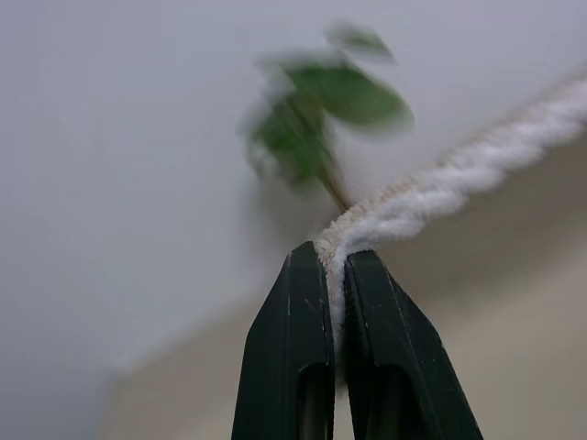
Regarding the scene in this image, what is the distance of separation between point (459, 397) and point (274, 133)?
12.26 inches

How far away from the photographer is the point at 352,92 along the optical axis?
1.079 ft

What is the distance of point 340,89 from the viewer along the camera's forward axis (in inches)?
12.83

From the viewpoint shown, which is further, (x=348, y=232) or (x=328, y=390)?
(x=348, y=232)

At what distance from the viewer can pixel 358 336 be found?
67 mm

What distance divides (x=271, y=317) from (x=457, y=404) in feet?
0.112

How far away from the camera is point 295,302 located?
70mm

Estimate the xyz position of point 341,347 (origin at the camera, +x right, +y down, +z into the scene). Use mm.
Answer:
(10, 26, 75)

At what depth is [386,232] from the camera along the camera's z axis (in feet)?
0.300

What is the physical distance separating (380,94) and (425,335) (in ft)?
1.012

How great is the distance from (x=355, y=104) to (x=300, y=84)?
0.174 feet

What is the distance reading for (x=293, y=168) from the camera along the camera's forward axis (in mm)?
347

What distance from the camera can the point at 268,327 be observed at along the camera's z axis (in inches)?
2.61

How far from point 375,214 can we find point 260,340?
44mm

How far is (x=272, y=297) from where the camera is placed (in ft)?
0.240

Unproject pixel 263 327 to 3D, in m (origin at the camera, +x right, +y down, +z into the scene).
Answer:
(-0.005, 0.019, 0.067)

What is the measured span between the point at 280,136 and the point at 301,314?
0.294 meters

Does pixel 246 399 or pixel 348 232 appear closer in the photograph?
pixel 246 399

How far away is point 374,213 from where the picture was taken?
0.092 meters

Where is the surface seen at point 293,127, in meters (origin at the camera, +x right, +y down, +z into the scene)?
(0.000, -0.089, 0.342)
